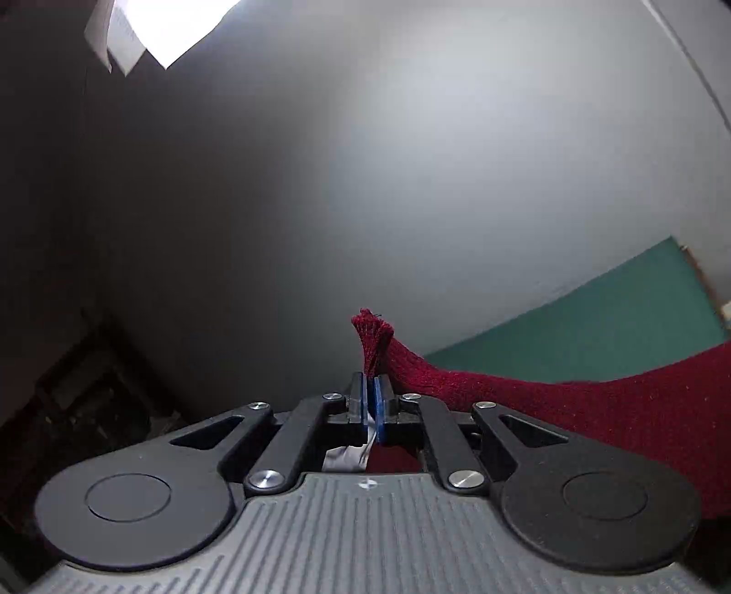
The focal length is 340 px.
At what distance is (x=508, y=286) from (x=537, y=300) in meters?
0.049

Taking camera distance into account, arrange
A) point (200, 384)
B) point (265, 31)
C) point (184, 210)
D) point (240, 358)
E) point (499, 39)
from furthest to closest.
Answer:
1. point (200, 384)
2. point (240, 358)
3. point (184, 210)
4. point (265, 31)
5. point (499, 39)

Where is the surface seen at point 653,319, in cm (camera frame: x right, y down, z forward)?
(30.3, 1.3, 27.4)

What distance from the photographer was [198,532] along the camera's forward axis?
0.129ft

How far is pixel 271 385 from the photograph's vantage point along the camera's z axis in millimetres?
936

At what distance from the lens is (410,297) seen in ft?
1.834

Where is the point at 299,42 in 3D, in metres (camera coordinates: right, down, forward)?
(-0.106, -0.385, 0.377)

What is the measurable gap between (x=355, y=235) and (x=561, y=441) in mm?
494

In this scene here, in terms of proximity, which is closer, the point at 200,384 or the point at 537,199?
the point at 537,199

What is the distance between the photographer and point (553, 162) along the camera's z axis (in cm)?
34.8

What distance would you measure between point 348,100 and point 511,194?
0.255 meters

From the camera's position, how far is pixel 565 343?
0.381 metres

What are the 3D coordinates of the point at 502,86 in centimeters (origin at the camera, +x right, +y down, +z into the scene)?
(15.5, -26.2, 32.1)

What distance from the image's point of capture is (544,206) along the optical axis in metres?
0.385

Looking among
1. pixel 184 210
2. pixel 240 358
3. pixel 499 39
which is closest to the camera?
pixel 499 39

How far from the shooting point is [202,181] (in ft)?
1.995

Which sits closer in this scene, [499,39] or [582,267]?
[499,39]

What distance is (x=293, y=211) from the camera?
0.557 m

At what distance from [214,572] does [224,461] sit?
0.029 metres

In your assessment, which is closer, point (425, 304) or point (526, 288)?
point (526, 288)

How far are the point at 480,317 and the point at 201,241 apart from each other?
2.046 ft

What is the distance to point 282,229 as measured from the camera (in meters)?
0.592

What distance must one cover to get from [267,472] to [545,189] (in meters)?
0.434
